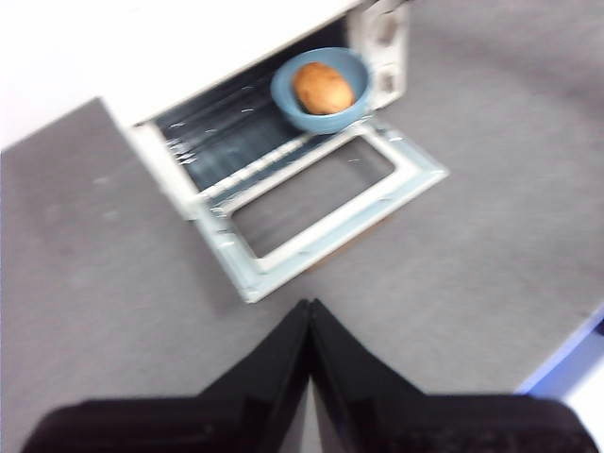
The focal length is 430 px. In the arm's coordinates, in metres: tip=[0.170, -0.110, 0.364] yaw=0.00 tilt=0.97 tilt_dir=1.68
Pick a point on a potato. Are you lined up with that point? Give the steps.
Potato: at (324, 92)
Spot straight below the gripper: below the picture
Offset right in the picture ≈ -0.016 m
Offset up in the picture ≈ 0.391 m
Picture right, in the arm's axes = (cos(yaw), sin(yaw)) = (cos(0.00), sin(0.00)) = (1.000, 0.000)
Picture up, in the arm's axes = (-sin(yaw), cos(yaw)) = (0.000, 1.000)
Move = offset right × picture right + offset up × picture up = -0.016 × (1.000, 0.000) + 0.391 × (0.000, 1.000) = (-0.016, 0.391) m
New position = tip + move = (0.170, -0.110) + (-0.016, 0.391) = (0.154, 0.281) m
Length of the move = √((-0.016)² + 0.391²) = 0.391 m
Lined up (within 0.02 m)? 0.391 ≥ 0.02, so no
